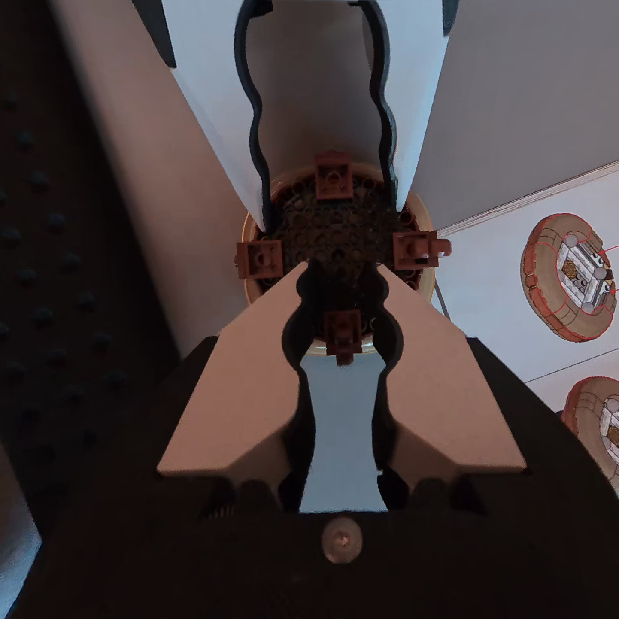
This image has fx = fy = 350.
Question: What's the distance from my viewpoint to the brown clip brick seen at x=342, y=334?
Answer: 14.9 centimeters.

Question: Which of the surface at x=150, y=374 and the black underside seen at x=337, y=227 is at the front, depth-wise?
Answer: The black underside seen at x=337, y=227.

Question: How far does the surface at x=113, y=322 lie from the point of view of this shot?
Answer: 19.2 centimeters.

